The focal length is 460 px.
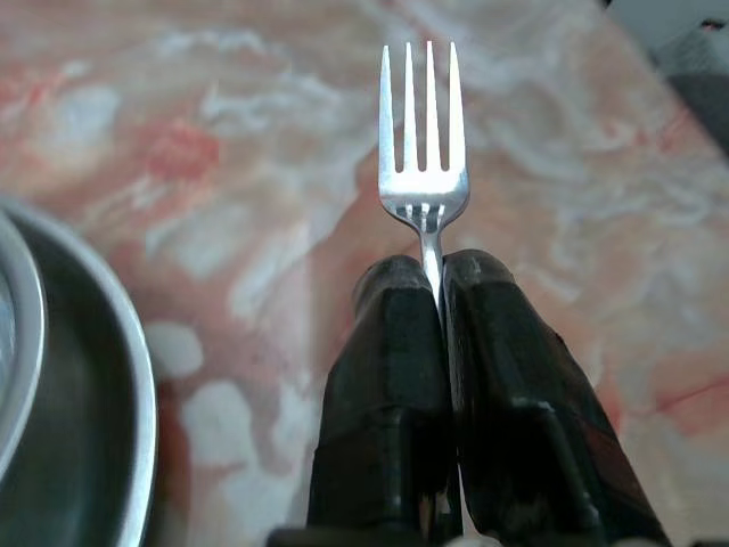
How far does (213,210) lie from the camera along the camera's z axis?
19.8cm

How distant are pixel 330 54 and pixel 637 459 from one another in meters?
0.265

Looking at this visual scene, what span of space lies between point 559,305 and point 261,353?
0.425 feet

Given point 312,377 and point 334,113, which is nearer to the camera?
point 312,377

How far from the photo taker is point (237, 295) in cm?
17.5

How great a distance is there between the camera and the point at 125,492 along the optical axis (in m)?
0.107

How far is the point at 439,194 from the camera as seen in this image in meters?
0.116

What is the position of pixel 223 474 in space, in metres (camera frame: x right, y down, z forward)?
(-0.043, 0.062, 0.140)

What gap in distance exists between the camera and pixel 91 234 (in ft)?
0.590

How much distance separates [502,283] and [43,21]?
0.298 m

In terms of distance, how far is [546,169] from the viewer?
0.847 ft

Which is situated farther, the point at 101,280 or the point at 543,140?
the point at 543,140

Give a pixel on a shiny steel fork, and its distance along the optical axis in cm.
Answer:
(424, 187), 11.7 cm

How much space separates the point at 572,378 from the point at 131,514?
102 mm

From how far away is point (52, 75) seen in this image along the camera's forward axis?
0.751ft

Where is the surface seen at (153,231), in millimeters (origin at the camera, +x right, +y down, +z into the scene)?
(-86, -16, 186)

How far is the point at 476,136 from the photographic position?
0.863 feet

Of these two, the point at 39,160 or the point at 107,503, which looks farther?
the point at 39,160
